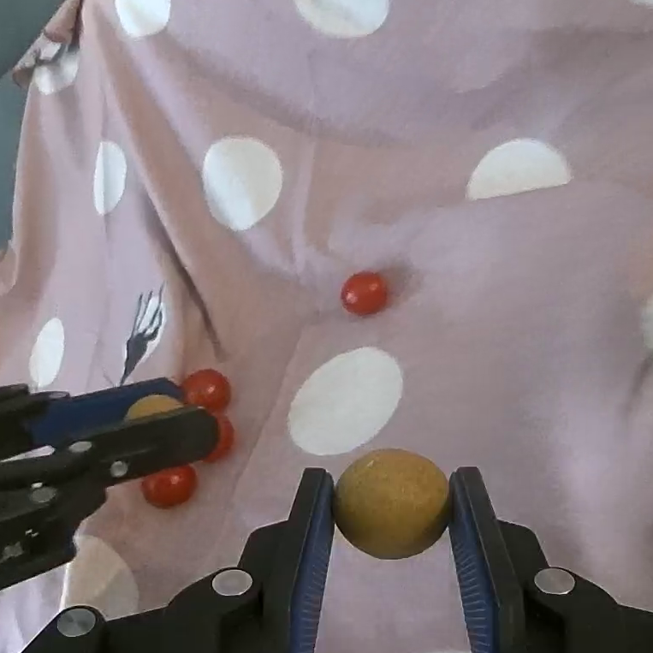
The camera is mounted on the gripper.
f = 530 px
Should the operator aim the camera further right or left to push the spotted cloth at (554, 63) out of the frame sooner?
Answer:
Left
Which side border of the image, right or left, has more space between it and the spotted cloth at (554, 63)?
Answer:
Left
